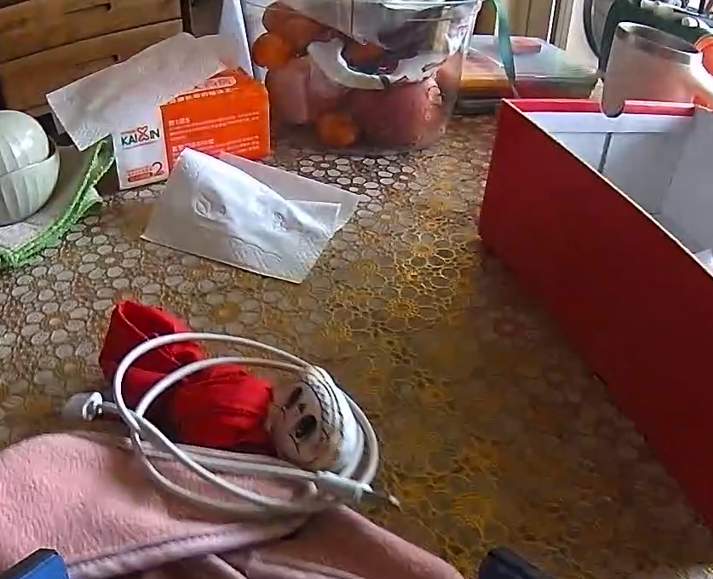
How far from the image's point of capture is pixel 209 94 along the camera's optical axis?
0.47 metres

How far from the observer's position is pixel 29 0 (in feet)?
4.20

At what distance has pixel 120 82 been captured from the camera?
1.518 feet

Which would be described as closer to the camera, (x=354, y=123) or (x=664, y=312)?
(x=664, y=312)

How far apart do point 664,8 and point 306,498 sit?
0.66 metres

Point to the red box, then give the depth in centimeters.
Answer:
(647,346), 30.9 centimeters

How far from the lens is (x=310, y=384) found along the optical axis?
26.4 centimetres

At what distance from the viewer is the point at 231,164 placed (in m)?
0.46

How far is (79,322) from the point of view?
363 millimetres

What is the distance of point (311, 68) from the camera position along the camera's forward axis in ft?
1.72

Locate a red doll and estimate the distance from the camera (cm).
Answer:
[213, 398], 26.5 cm

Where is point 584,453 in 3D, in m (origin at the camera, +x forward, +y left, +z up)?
(0.310, -0.121, -0.080)

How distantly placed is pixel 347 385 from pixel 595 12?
198.2 cm

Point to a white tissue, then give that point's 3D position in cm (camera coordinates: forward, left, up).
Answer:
(255, 219), at (43.2, 6.8, 4.9)

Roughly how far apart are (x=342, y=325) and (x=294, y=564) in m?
0.18

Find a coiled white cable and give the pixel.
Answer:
(247, 432)

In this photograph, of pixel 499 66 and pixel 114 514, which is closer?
pixel 114 514

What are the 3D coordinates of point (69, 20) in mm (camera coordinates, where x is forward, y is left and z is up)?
(1369, 673, 696)

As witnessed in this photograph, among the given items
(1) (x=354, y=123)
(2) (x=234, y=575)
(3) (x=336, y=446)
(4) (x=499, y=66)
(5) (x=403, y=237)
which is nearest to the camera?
(2) (x=234, y=575)

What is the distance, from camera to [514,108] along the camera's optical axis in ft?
1.25

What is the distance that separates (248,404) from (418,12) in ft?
1.21
